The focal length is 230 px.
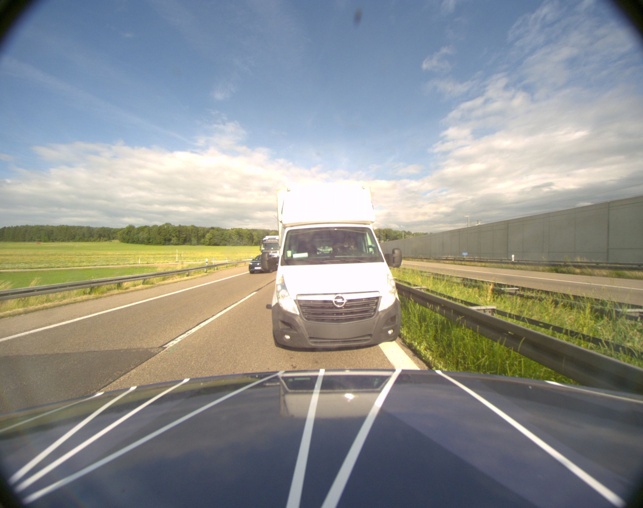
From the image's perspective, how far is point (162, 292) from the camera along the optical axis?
37.1 feet

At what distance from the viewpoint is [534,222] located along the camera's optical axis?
25.8 metres

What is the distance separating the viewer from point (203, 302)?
8.38 m

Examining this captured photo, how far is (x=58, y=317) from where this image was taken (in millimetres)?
6883

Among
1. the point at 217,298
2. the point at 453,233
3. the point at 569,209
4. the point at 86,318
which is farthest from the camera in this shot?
the point at 453,233

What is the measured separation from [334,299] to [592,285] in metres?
15.3

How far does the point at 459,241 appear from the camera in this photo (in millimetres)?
39621

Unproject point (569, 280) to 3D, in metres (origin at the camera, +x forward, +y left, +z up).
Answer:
(13.13, -14.37, -1.39)

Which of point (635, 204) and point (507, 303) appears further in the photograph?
point (635, 204)

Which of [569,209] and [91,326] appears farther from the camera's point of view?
[569,209]

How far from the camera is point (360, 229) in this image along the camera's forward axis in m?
4.37

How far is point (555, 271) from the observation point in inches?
704

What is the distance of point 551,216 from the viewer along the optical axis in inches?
942

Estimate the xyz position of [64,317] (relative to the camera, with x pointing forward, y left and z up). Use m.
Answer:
(6.88, 7.87, -1.86)

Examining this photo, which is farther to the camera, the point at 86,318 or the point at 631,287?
the point at 631,287

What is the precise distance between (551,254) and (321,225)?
31327mm

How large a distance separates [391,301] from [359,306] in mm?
620

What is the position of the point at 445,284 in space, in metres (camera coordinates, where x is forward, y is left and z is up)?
(6.62, -3.59, -0.82)

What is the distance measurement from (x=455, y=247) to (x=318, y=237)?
43.7 meters

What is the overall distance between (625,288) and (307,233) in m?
15.5

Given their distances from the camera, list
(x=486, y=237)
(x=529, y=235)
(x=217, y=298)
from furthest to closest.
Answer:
(x=486, y=237) > (x=529, y=235) > (x=217, y=298)

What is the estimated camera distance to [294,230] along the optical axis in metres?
4.29

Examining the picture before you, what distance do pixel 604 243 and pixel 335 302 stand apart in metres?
29.3
